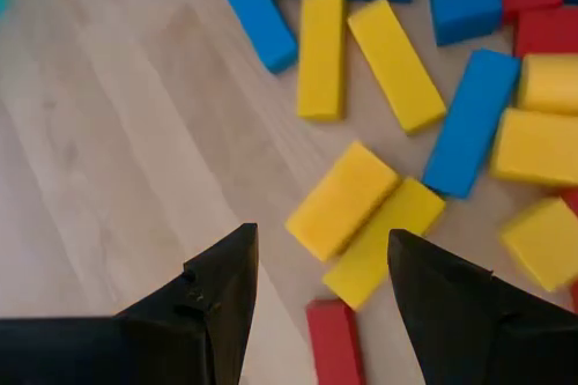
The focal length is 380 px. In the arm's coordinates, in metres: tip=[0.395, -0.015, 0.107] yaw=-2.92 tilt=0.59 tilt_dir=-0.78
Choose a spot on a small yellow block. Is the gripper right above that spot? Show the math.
Small yellow block: pixel (409, 210)
Going straight down, the gripper lands at: (380, 240)
Offset right in the image ≈ 0.016 m
Offset up in the image ≈ 0.015 m
Image right, in the arm's axes = (cos(yaw), sin(yaw)) = (cos(-2.92), sin(-2.92)) = (-0.976, -0.220)
Image up, in the arm's axes = (-sin(yaw), cos(yaw)) = (0.220, -0.976)
Move = offset right × image right + offset up × image up = 0.016 × (-0.976, -0.220) + 0.015 × (0.220, -0.976) = (-0.012, -0.018) m
New position = tip + move = (0.395, -0.015) + (-0.012, -0.018) = (0.383, -0.033) m
Length of the move = √((-0.012)² + (-0.018)²) = 0.022 m
Lined up (within 0.02 m)? 0.022 ≥ 0.02, so no
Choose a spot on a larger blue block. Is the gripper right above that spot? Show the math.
Larger blue block: pixel (251, 1)
Going straight down, the gripper lands at: (380, 240)
Offset right in the image ≈ -0.076 m
Offset up in the image ≈ 0.151 m
Image right, in the arm's axes = (cos(yaw), sin(yaw)) = (cos(-2.92), sin(-2.92)) = (-0.976, -0.220)
Image up, in the arm's axes = (-sin(yaw), cos(yaw)) = (0.220, -0.976)
Move = offset right × image right + offset up × image up = -0.076 × (-0.976, -0.220) + 0.151 × (0.220, -0.976) = (0.107, -0.131) m
New position = tip + move = (0.395, -0.015) + (0.107, -0.131) = (0.502, -0.146) m
Length of the move = √(0.107² + (-0.131)²) = 0.169 m
Lined up (within 0.02 m)? 0.169 ≥ 0.02, so no
